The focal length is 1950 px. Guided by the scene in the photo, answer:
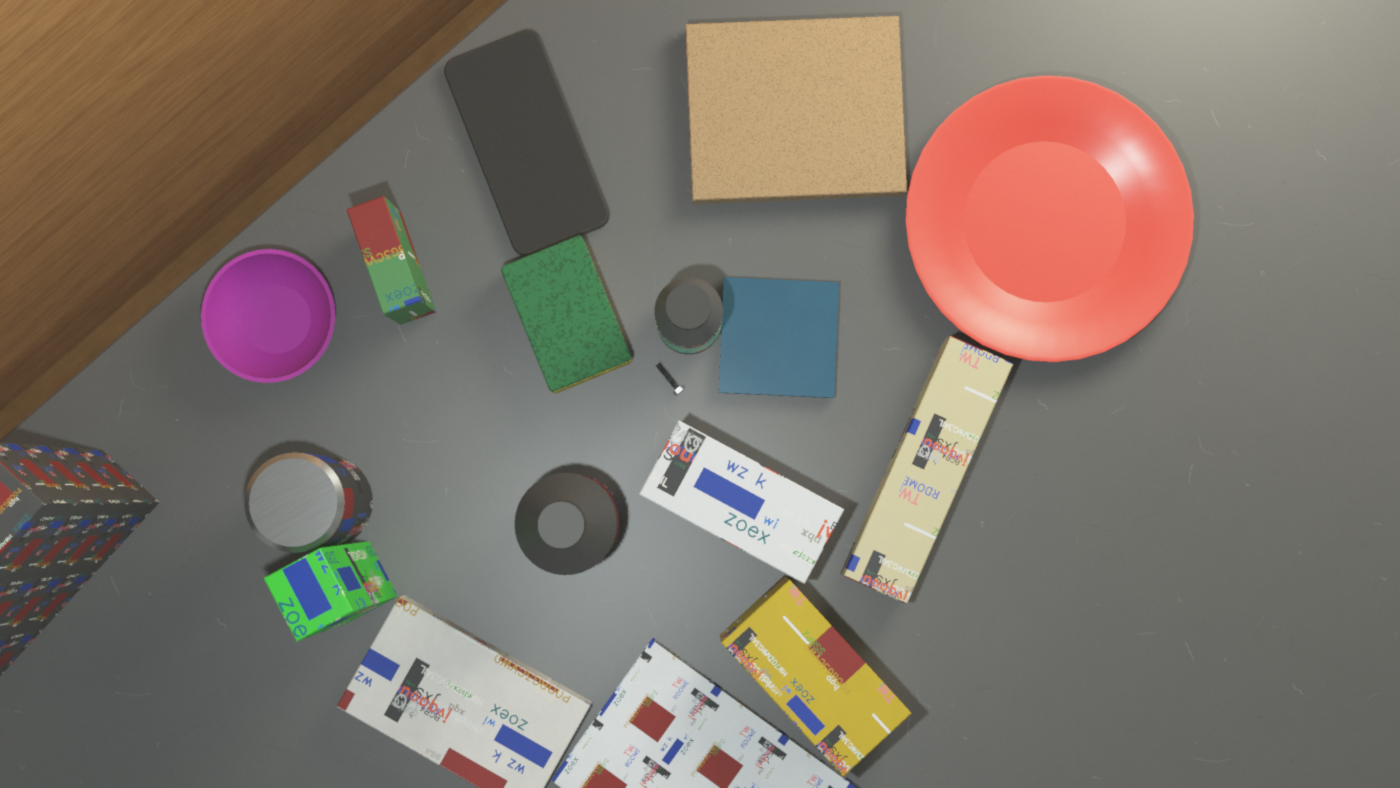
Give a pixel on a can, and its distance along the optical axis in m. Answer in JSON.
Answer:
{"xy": [307, 502], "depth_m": 1.282}

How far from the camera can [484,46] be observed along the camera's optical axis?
1.414 metres

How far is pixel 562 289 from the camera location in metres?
1.381

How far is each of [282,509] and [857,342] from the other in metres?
0.425

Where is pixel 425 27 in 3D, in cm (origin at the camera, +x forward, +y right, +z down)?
(206.4, -29.1, -38.8)

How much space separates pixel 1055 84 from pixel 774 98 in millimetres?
202

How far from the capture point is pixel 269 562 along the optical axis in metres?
1.402

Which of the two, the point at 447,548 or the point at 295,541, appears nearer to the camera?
the point at 295,541

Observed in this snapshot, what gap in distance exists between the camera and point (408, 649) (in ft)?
4.500

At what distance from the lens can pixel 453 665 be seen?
1.371 metres

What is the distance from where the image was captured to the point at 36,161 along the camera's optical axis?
5.220 ft

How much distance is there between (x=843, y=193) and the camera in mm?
1396

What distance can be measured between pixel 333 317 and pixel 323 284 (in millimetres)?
25

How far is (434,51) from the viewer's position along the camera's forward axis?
6.919 feet

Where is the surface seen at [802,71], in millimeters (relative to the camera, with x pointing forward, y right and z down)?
(1400, 74, -232)

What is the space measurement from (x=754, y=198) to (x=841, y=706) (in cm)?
36.5

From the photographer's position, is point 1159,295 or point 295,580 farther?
point 1159,295
